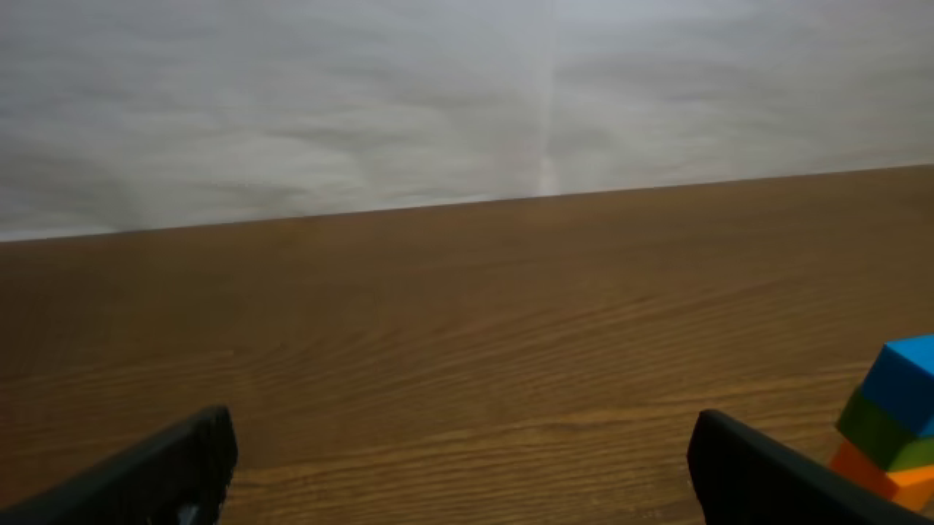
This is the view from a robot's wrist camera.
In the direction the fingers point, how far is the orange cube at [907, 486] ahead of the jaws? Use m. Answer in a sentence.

The gripper's remaining advance to be level with the orange cube at [907, 486] is 0.077 m.

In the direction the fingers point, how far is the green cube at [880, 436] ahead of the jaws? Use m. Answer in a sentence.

The gripper's remaining advance to be level with the green cube at [880, 436] is 0.090 m.

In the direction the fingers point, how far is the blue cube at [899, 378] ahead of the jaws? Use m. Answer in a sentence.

The gripper's remaining advance to be level with the blue cube at [899, 378] is 0.096 m.

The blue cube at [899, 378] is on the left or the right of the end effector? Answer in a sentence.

Measured against the claw, the blue cube at [899, 378] lies right.

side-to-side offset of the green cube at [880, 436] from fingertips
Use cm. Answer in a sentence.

The lateral offset of the green cube at [880, 436] from the gripper fingertips is 19.0 cm to the right.

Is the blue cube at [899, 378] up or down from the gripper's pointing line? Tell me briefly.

It's down.

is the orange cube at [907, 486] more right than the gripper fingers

Yes.

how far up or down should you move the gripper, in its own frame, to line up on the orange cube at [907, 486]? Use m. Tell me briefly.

Move the gripper 0.105 m down.

